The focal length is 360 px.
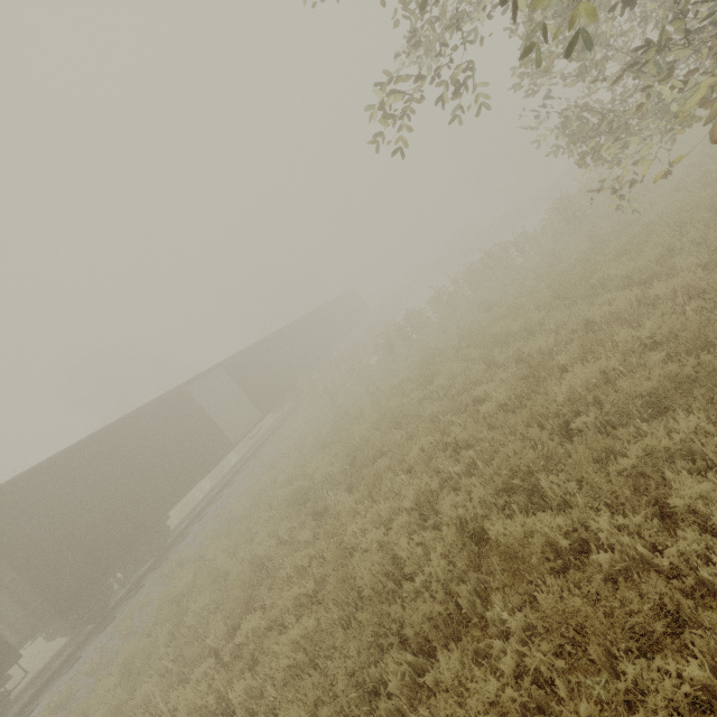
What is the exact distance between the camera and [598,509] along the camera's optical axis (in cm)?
364

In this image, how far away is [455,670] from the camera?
126 inches

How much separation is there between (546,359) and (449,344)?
5434 millimetres

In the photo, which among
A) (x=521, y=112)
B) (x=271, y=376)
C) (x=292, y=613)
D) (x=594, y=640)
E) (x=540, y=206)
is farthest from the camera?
(x=521, y=112)

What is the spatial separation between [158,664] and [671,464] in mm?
9132

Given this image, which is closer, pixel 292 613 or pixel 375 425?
pixel 292 613

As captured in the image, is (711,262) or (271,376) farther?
(271,376)

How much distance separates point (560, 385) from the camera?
5.98m

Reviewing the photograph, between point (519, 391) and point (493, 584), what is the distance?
3.28 meters

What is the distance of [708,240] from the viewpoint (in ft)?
22.1

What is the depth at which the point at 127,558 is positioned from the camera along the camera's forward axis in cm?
1122

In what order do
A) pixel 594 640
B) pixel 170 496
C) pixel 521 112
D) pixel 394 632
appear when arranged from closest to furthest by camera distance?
pixel 594 640
pixel 394 632
pixel 170 496
pixel 521 112

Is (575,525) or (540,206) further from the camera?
(540,206)

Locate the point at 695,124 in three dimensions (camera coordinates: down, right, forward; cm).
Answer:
(-1093, 1576, 1678)

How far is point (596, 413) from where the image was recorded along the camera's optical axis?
16.5ft

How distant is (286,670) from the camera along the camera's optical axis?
4.52 metres

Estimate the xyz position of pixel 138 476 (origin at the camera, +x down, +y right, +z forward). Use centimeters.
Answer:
(409, -761, 1239)

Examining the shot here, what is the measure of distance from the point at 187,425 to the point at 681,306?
52.2ft

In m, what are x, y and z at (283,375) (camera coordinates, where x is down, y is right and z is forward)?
(1.08, -4.63, 22.30)

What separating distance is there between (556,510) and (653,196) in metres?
12.6
